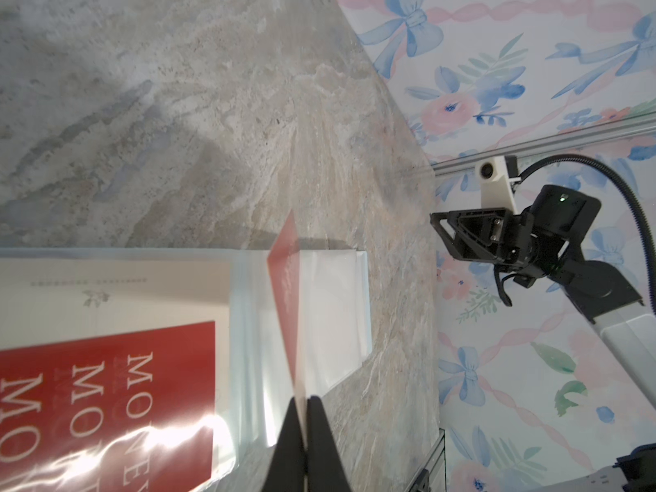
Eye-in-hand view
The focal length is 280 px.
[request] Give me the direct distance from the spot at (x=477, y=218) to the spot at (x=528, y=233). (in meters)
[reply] about 0.060 m
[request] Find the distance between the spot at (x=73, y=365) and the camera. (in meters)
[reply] about 0.116 m
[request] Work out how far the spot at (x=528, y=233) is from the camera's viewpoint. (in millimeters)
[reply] about 377 mm
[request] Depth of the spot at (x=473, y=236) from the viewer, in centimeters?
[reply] about 38.2 cm
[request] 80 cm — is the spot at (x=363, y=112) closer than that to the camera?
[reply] yes
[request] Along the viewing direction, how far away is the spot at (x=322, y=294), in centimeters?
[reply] about 29.1 cm
